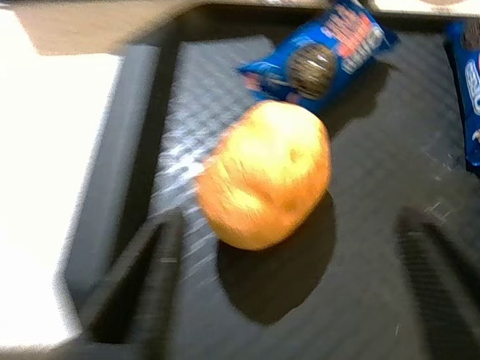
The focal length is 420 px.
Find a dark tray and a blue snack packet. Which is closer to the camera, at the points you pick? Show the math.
Dark tray: at (293, 357), depth ~ 22.9 cm
Blue snack packet: at (333, 45), depth ~ 27.0 cm
Compare the depths: 22.9 < 27.0
Answer: dark tray
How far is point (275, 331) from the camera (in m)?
0.236
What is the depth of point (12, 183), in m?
0.290
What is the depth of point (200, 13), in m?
0.341
